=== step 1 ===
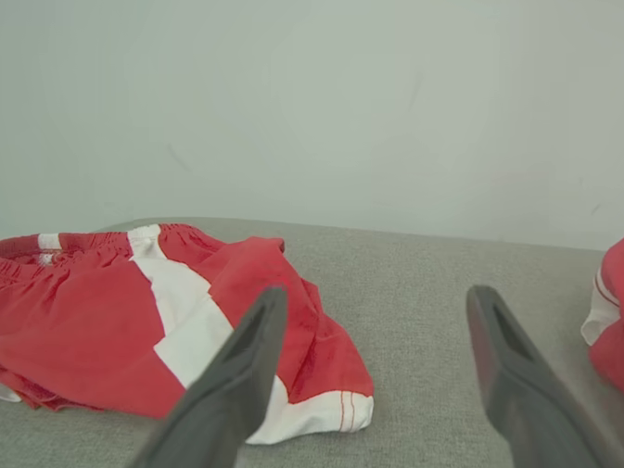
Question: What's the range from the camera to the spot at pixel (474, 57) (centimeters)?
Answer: 52.1 centimeters

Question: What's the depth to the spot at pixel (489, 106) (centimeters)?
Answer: 53.7 centimeters

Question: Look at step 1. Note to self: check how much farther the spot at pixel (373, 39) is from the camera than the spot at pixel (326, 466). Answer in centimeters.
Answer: 32.6 centimeters

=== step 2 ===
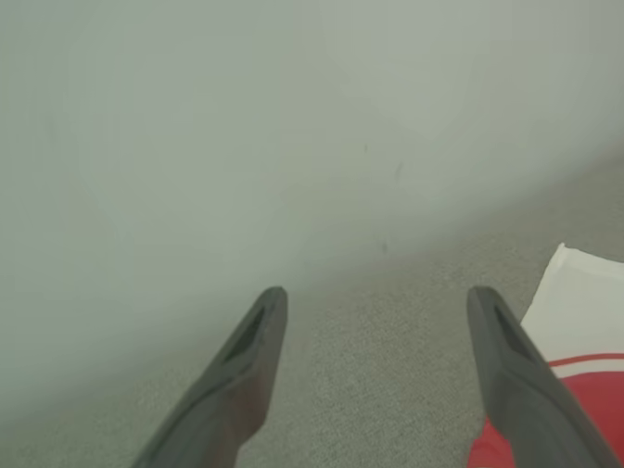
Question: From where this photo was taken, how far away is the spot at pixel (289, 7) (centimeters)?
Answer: 35.0 centimeters

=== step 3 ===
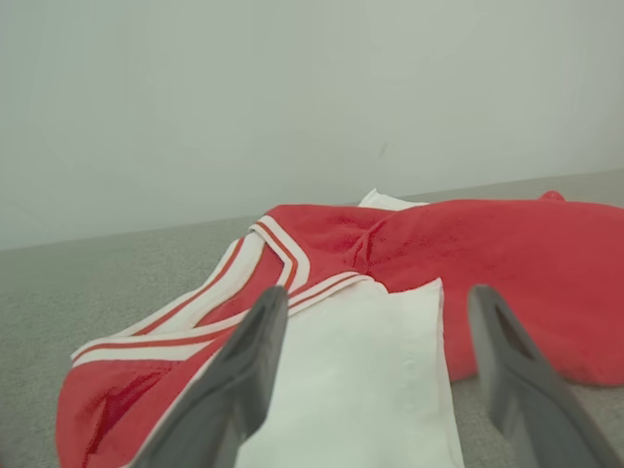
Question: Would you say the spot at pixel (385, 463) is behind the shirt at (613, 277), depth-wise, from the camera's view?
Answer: no

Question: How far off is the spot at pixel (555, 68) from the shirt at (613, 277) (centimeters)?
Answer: 43.8 centimeters

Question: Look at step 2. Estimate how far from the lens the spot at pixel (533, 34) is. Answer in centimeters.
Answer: 41.6 centimeters

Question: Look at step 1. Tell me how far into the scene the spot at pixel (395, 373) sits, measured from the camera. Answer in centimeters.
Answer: 25.6 centimeters

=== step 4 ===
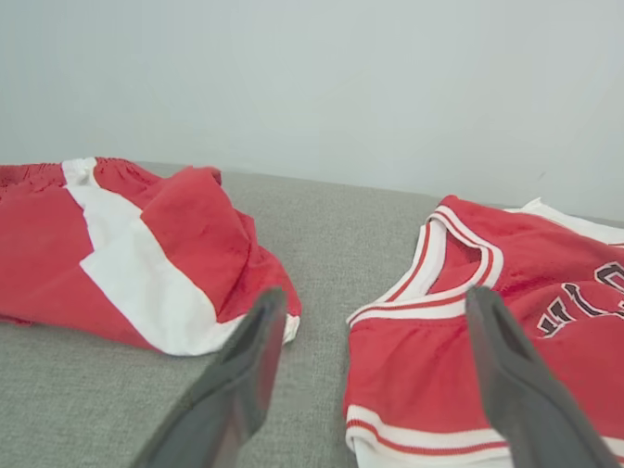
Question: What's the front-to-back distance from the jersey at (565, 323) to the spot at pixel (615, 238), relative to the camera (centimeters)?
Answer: 12.8 centimeters

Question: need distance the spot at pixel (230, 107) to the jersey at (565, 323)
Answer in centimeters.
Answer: 49.5 centimeters

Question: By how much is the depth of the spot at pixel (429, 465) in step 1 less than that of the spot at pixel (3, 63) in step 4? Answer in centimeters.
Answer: 41.6 centimeters

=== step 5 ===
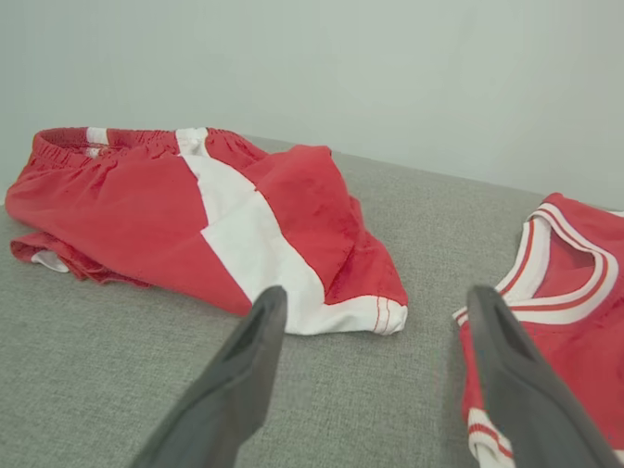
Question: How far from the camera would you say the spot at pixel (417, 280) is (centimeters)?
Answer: 26.7 centimeters

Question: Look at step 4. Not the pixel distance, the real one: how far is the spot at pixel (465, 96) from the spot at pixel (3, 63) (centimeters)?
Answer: 59.1 centimeters

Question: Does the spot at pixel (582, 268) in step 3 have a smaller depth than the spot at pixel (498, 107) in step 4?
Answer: yes

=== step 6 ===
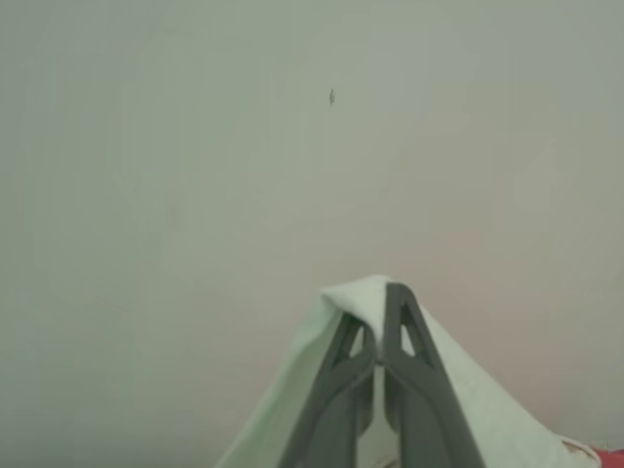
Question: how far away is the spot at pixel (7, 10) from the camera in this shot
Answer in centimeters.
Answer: 27.4 centimeters

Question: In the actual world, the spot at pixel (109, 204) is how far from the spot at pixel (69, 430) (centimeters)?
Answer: 17.8 centimeters

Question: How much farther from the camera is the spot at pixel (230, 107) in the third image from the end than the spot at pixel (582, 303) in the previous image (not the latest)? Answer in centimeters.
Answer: 37.6 centimeters

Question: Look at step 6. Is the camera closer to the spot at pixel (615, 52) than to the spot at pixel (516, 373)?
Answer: yes

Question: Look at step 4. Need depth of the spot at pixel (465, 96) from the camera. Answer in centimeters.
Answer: 56.7 centimeters

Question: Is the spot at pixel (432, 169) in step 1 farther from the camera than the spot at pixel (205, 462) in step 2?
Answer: yes

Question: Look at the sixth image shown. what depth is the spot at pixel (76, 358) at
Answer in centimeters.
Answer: 33.5 centimeters

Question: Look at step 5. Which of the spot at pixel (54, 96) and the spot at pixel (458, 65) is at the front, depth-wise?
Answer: the spot at pixel (458, 65)

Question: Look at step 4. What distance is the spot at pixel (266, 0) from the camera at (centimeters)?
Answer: 55.1 centimeters

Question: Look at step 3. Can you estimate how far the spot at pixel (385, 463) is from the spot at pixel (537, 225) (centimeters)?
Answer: 17.5 centimeters

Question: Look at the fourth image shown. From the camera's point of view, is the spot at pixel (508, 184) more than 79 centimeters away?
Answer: no

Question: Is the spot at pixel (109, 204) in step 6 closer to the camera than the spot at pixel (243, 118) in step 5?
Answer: yes

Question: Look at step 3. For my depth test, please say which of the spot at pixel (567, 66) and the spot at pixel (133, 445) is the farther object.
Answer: the spot at pixel (567, 66)

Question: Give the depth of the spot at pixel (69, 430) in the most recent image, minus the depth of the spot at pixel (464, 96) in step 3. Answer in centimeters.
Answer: -20.7 centimeters

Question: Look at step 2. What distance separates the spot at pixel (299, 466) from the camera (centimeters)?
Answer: 24.4 centimeters

